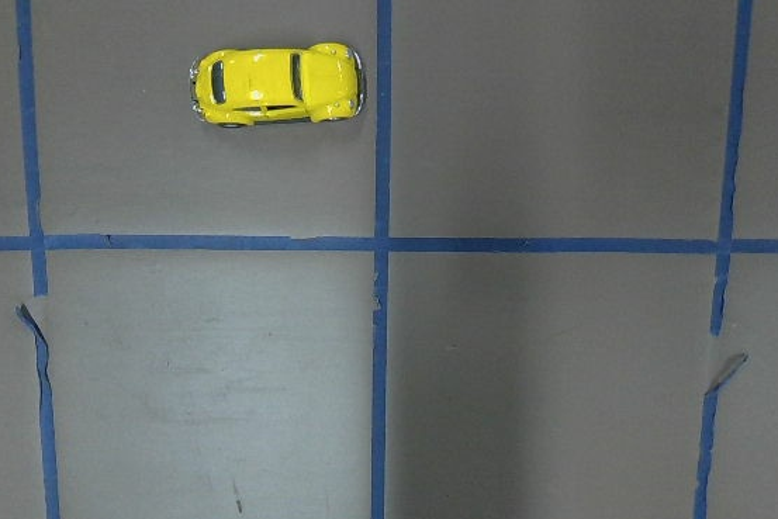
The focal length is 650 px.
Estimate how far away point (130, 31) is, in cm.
43.4
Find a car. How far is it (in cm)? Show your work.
Position in the image: (315, 83)
Edges: (190, 91), (364, 79)
Span in pixels = sqrt((364 - 190)^2 + (91 - 79)^2) = 174 px
Physical span: about 11.5 cm
Distance from the camera = focal length * physical span / span in pixels = 650 * 11.5 / 174 = 43.0 cm
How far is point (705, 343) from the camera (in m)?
0.47
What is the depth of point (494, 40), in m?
0.44
